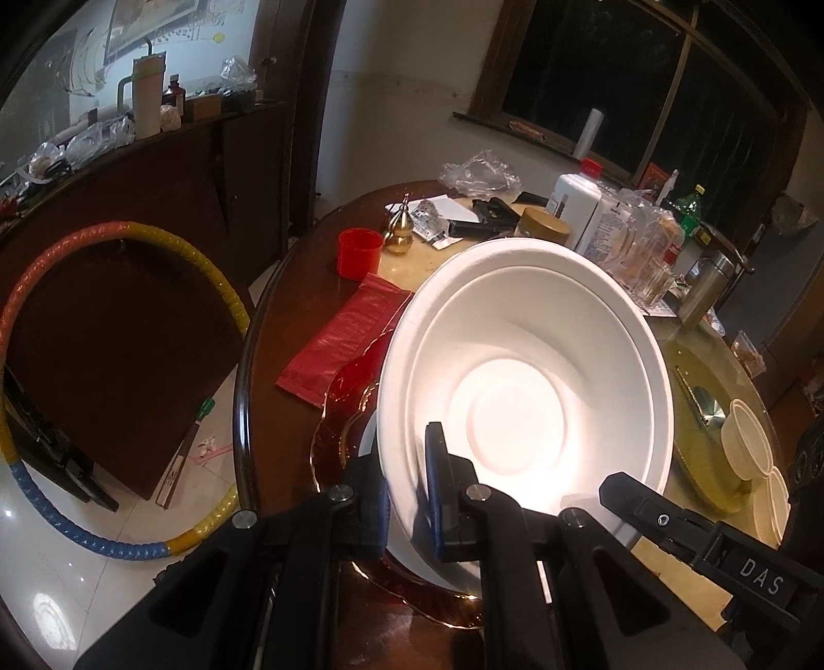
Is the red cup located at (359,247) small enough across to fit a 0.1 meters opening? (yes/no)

yes

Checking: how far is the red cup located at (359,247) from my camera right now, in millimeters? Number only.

366

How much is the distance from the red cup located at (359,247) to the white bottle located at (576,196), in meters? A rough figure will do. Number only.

0.29

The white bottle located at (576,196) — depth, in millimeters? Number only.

343

